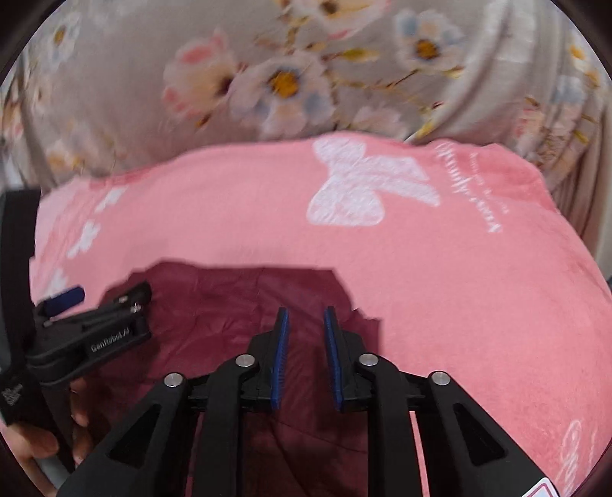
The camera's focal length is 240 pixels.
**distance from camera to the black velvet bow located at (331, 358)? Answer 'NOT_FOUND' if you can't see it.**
NOT_FOUND

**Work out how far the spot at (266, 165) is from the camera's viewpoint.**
About 16.5 inches

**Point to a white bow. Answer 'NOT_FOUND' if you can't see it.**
(363, 184)

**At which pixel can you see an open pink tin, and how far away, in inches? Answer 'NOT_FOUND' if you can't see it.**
NOT_FOUND

